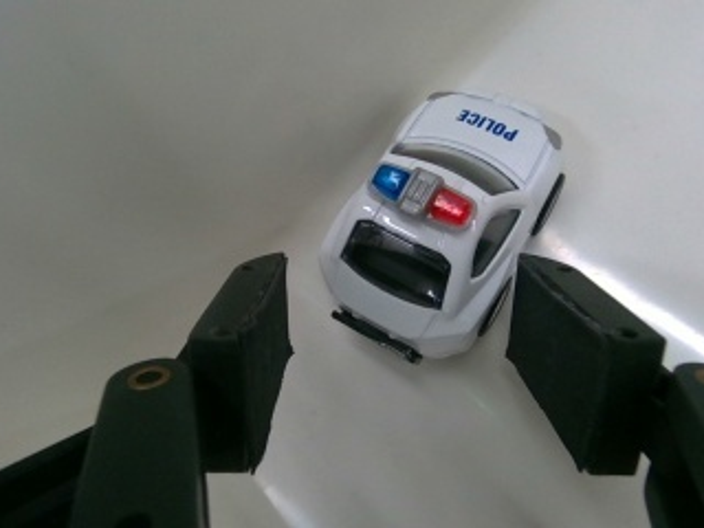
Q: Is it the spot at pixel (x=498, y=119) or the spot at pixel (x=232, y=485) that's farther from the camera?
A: the spot at pixel (x=232, y=485)
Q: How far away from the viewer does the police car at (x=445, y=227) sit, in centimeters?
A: 9.2 centimeters
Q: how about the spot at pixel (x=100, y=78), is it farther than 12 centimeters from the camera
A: no
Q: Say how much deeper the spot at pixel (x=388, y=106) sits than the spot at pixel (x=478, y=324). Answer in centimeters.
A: 3.3 centimeters
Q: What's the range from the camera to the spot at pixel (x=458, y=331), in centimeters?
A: 9.9 centimeters
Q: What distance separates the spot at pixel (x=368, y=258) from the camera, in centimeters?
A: 10.0 centimeters
